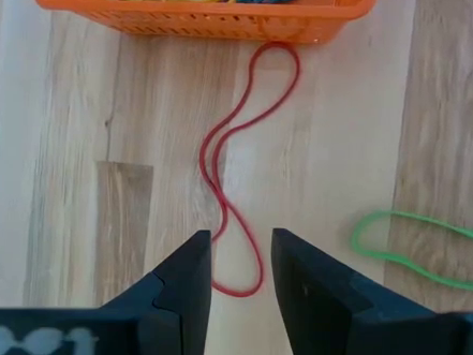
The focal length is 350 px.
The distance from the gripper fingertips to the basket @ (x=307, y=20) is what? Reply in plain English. It measures 9.5 cm.
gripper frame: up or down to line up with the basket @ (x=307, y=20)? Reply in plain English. Move the gripper up.
